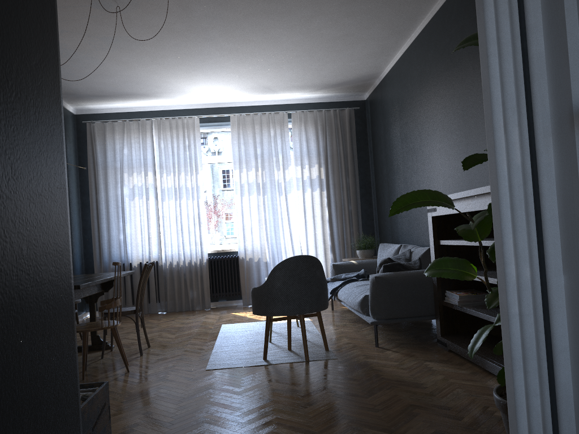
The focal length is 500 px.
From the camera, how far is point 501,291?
76 cm

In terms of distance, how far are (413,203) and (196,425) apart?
1.62 m

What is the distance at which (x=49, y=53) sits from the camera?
5.71ft

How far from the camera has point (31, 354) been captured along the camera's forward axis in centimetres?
145

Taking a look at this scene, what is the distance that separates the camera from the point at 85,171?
727 cm

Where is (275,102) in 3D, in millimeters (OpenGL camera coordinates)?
(-215, 1838, -7486)

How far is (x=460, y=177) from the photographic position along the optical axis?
4382mm

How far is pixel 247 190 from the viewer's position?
7.26 m

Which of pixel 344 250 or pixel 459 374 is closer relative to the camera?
pixel 459 374

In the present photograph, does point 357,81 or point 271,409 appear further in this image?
point 357,81

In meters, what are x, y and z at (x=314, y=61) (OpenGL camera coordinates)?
(0.30, 1.93, -5.91)

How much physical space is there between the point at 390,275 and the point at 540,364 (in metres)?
3.42

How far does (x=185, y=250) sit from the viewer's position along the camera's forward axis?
7.13 meters

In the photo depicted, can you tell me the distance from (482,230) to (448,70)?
10.2 feet

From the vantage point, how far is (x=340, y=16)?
15.5 feet

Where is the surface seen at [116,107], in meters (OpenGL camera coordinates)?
(-2.50, 1.70, -7.24)

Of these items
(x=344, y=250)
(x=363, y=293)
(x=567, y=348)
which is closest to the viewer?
(x=567, y=348)

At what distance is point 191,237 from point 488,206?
18.7 ft

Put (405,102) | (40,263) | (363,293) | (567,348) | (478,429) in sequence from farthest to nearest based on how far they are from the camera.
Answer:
(405,102)
(363,293)
(478,429)
(40,263)
(567,348)

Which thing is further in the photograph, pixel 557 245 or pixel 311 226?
pixel 311 226

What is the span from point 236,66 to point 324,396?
4.20 metres

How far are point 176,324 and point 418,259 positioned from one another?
307 centimetres

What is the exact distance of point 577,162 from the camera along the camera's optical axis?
2.17ft
